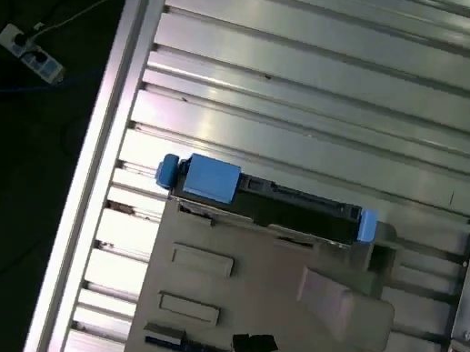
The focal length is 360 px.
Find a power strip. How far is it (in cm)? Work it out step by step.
Position in the image: (49, 70)
Endpoints: (2, 30), (61, 79)
Size in pixels = √((61 − 2)² + (79 − 30)²) = 77 px
Physical size ≈ 23.9 cm
Depth = focal length × physical size / size in pixels = 360 × 23.9 / 77 = 111.7 cm
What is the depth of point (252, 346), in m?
0.140
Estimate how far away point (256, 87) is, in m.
0.353
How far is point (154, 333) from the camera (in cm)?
31.2
